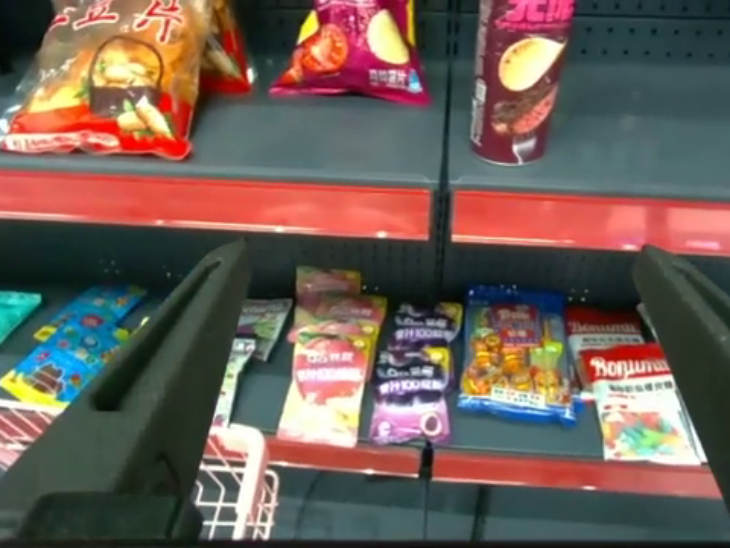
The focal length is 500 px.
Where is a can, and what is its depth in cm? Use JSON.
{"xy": [522, 25], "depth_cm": 34.0}
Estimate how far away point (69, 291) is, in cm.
86.4
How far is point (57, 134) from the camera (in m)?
0.420
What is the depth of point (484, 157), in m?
0.414
